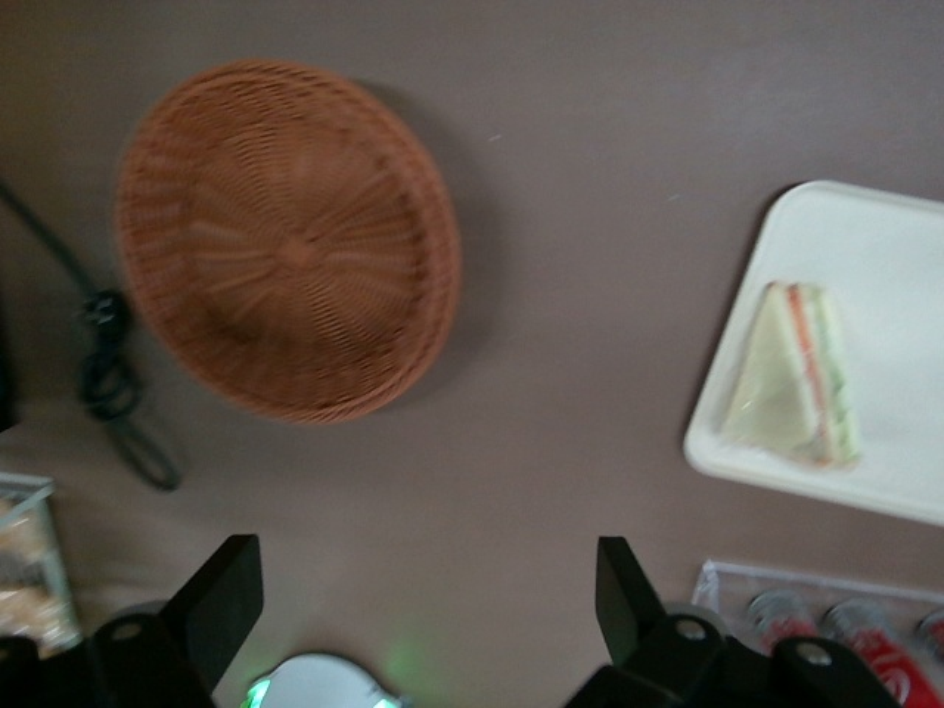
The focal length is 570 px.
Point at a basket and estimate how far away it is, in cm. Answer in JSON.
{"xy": [289, 236], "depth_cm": 49.7}
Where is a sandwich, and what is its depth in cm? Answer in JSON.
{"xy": [791, 412], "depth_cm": 50.1}
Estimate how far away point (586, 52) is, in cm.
42.5
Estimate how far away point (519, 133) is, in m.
0.451
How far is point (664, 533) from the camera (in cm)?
57.0
